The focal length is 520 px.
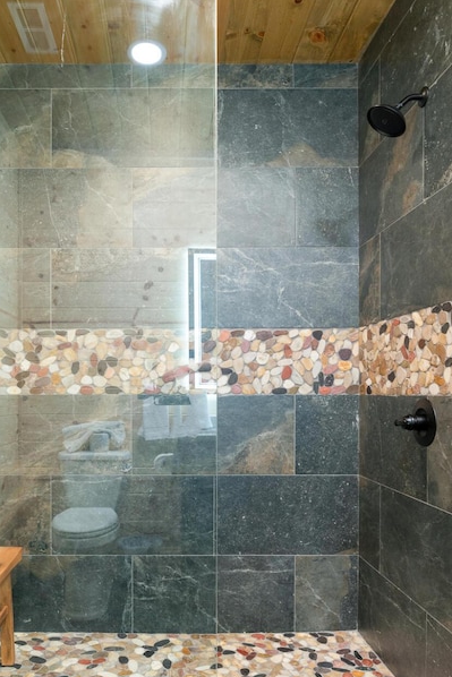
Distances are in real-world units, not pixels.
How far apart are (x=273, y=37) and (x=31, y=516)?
2027 mm

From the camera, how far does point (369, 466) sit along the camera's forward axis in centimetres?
214

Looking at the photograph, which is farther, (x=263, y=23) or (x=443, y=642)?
(x=263, y=23)

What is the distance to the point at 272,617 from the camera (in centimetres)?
214

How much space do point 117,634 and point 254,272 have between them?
1.53 meters

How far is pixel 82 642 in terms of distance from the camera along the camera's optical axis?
114 cm

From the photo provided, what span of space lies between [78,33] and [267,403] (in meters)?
1.48

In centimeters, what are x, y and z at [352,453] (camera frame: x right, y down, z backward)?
(53, 50, -225)

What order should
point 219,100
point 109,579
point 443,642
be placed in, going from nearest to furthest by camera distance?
point 109,579, point 443,642, point 219,100

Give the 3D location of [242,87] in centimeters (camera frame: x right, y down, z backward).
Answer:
(6, -107, -235)

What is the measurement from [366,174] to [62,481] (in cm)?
177

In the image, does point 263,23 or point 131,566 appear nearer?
point 131,566

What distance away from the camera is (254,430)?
221cm

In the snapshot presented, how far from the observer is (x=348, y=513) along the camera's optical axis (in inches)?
87.5

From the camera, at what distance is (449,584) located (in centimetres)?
152

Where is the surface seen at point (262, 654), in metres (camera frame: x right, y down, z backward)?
(0.14, 1.22, -1.94)

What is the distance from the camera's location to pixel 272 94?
2360mm

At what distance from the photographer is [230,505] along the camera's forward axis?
2.15 meters

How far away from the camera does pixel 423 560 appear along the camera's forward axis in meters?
1.68

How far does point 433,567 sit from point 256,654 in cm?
79

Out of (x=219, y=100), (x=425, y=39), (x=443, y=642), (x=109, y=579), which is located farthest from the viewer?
(x=219, y=100)

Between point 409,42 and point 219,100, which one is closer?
point 409,42

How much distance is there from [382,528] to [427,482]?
412 millimetres
